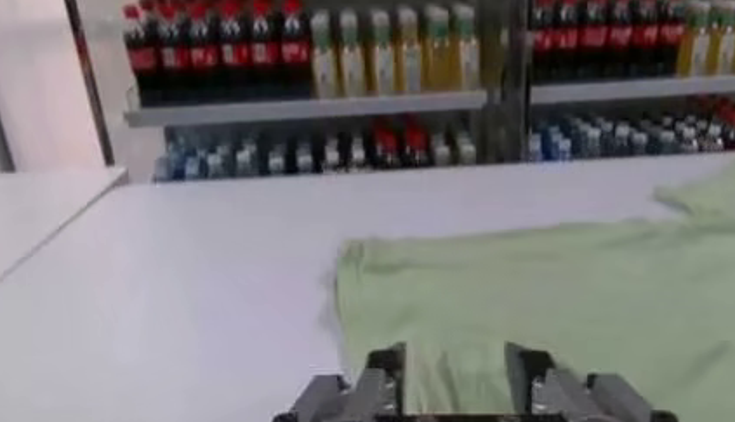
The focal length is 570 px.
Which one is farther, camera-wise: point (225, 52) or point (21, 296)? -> point (225, 52)
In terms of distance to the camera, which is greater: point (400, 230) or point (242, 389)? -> point (400, 230)
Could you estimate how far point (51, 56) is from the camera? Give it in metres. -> 2.07 metres
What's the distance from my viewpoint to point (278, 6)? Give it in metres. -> 1.43 metres
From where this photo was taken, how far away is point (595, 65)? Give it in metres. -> 1.47 metres
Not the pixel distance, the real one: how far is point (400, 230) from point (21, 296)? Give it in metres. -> 0.31 metres
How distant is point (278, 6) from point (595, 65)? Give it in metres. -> 0.83 metres
